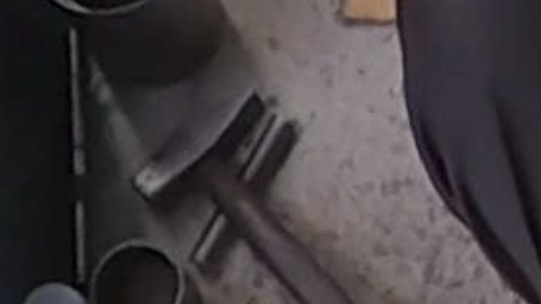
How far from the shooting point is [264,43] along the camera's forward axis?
3.407 feet

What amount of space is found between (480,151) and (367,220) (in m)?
0.454

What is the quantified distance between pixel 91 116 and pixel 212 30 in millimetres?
128

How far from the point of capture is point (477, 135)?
53.6 cm

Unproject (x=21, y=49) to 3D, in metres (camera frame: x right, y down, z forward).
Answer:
(-0.204, -0.085, 0.994)

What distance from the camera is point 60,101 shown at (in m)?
1.018

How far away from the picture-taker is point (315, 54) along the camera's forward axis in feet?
3.366

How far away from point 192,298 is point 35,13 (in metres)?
0.268

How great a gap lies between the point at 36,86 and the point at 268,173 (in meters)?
0.206

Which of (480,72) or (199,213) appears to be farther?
(199,213)

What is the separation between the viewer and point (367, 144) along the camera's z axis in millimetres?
994

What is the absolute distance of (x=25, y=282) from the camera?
918 millimetres

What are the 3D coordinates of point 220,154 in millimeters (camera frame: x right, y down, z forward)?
(-42, 2, 1000)

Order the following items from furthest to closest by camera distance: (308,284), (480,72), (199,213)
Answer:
(199,213) > (308,284) > (480,72)

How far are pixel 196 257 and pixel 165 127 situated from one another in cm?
12.2

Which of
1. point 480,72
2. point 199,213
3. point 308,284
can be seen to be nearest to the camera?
point 480,72

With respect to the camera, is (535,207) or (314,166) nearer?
(535,207)

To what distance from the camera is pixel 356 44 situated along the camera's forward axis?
101.3 cm

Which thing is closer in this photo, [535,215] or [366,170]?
[535,215]

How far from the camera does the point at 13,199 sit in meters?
0.949

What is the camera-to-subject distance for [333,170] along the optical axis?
39.16 inches

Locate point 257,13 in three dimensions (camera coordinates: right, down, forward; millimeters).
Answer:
(-11, -124, 1049)

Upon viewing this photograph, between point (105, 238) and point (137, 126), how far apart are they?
100 millimetres
